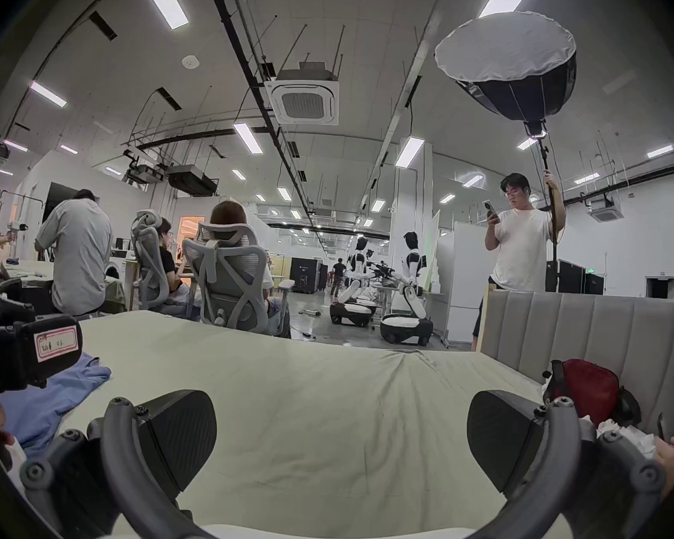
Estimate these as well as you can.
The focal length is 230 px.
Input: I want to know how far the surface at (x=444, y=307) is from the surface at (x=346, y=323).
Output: About 5.4ft apart.
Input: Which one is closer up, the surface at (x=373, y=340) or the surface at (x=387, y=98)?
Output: That would be the surface at (x=373, y=340).
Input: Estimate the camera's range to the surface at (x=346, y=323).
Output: Close to 12.3ft.
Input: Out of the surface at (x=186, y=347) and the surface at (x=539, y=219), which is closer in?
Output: That would be the surface at (x=186, y=347).
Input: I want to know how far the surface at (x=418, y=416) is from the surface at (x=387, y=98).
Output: About 18.8ft, straight-line.
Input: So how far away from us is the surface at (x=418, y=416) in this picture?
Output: Looks like 1.5ft.
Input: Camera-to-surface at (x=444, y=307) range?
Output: I'd say 10.0ft.
